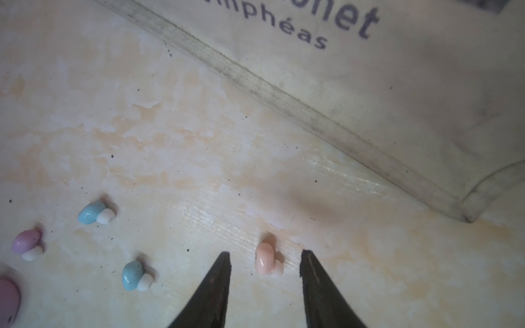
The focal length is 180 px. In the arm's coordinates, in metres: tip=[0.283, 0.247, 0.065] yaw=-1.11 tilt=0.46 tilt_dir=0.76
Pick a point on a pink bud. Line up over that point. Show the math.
Pink bud: pixel (265, 259)
Going straight down, the gripper lands at: (274, 223)
Offset right in the image: about -0.006 m
Offset up in the image: about -0.024 m
Image right, in the arm's axes = (cos(yaw), sin(yaw)) = (cos(-1.11), sin(-1.11)) = (0.445, -0.896)
Image up, in the arm's axes = (-sin(yaw), cos(yaw)) = (0.896, 0.445)
Move = offset right * image right + offset up * image up = -0.006 * (0.445, -0.896) + (-0.024) * (0.896, 0.445) = (-0.024, -0.005) m
Goal = tip + move = (0.283, 0.247) + (-0.024, -0.005) = (0.259, 0.242) m
Length of the move = sqrt((-0.024)^2 + (-0.005)^2) = 0.025 m
Lined up already (within 0.02 m)? 0.025 >= 0.02, so no
